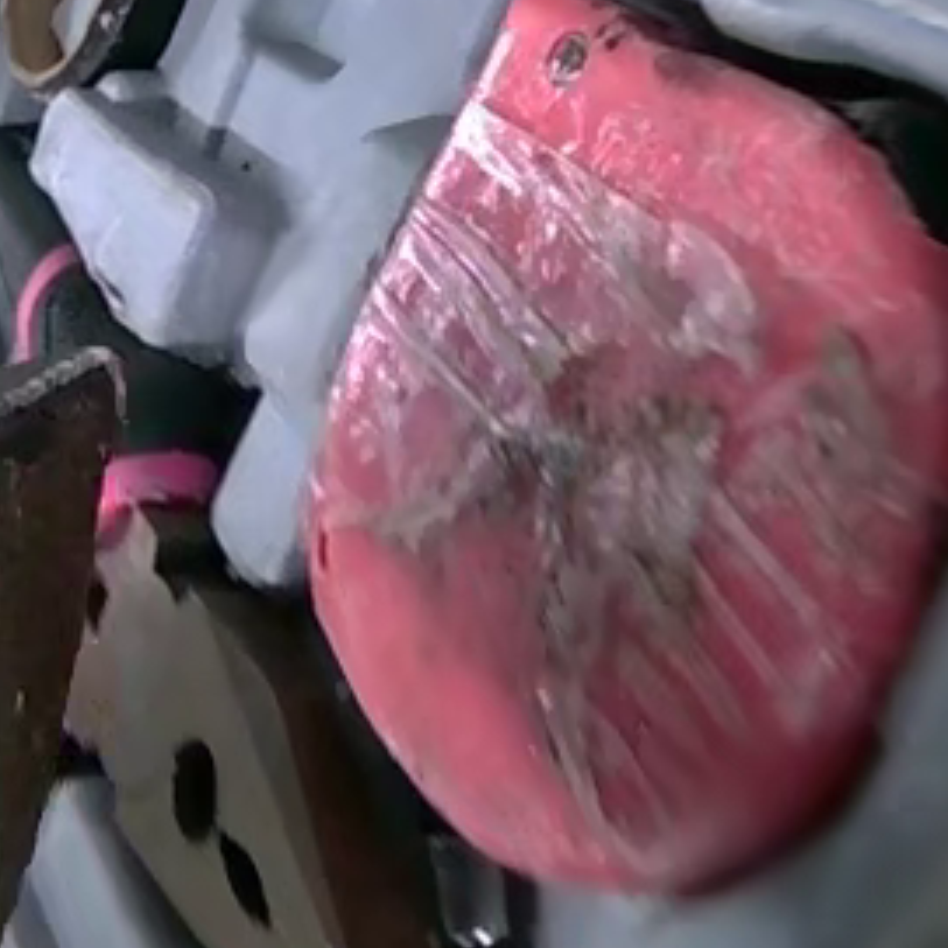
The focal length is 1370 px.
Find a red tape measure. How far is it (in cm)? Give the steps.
Pixel: (631, 309)
Endpoints: (459, 831), (822, 105)
Size in the image = √((822 - 459)² + (831 - 105)²) = 812 px
True size ≈ 5.7 cm
Distance from the camera = focal length × true size / size in the image = 1370 × 5.7 / 812 = 9.6 cm
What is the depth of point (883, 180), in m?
0.085
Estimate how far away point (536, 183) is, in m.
0.102
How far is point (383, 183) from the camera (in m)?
0.127
